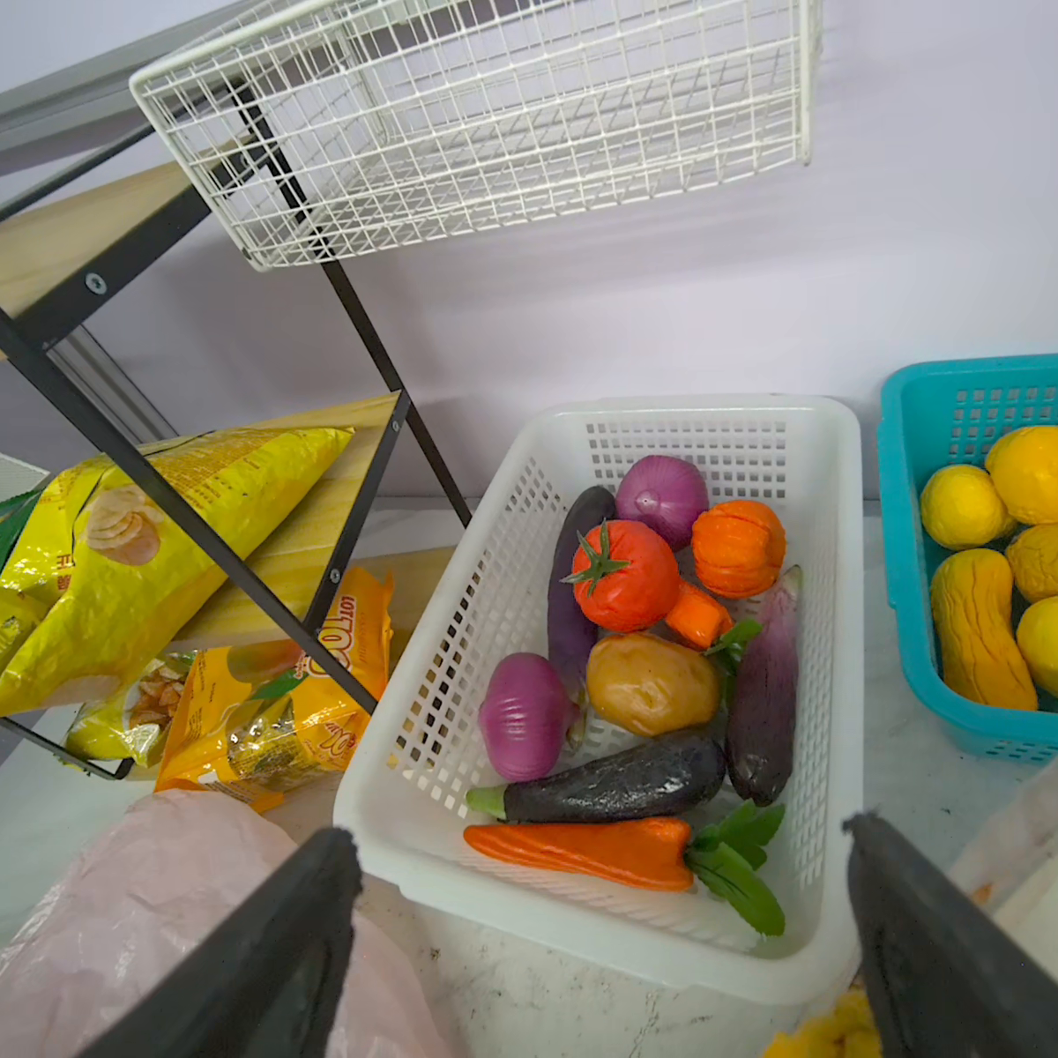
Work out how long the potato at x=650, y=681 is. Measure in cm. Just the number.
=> 8.7
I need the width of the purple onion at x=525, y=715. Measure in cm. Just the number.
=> 5.5
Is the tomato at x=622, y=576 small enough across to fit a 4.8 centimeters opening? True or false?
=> false
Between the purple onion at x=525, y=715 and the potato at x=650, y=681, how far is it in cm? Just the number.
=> 8.0
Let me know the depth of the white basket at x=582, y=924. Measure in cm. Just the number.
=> 25.7
